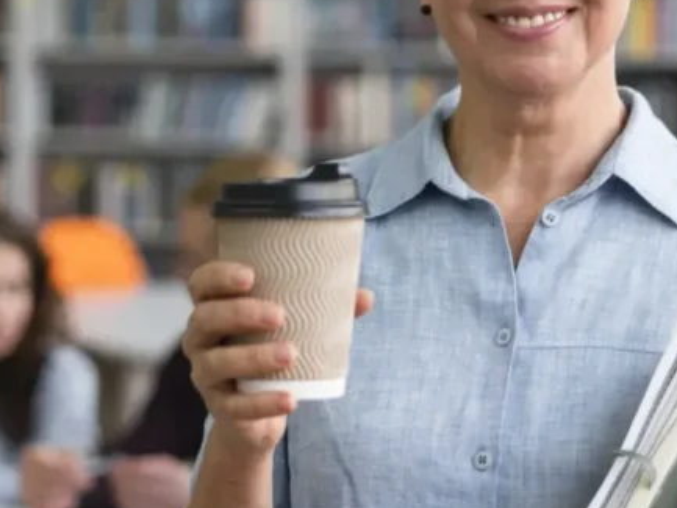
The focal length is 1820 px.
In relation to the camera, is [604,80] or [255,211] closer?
[255,211]

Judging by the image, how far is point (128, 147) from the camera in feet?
24.0

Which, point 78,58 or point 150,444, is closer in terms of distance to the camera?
point 150,444

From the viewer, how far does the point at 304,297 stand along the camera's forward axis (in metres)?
1.09

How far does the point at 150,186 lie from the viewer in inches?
289

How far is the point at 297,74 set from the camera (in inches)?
283

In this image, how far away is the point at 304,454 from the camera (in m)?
1.29

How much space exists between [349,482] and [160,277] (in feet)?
20.7

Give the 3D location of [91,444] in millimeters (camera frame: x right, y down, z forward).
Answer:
(-451, 349, 3346)

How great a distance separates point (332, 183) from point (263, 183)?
5 centimetres

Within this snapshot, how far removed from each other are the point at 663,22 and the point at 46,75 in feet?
8.24

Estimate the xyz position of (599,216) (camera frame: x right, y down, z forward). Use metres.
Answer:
(0.19, -0.03, 1.29)

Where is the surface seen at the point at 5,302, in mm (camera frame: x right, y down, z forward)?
(-599, 87, 3293)

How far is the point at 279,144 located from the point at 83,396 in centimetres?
397

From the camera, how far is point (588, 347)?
1250 millimetres

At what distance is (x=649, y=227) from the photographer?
1.29 meters

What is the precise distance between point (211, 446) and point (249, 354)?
18 cm

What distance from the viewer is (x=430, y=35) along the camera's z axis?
7.26 m

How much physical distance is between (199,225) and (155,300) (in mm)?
1794

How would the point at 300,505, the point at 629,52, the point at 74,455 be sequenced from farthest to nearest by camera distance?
1. the point at 629,52
2. the point at 74,455
3. the point at 300,505

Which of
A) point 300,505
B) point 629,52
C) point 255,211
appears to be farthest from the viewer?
point 629,52

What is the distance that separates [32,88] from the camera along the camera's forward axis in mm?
7319

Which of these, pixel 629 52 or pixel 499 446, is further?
pixel 629 52
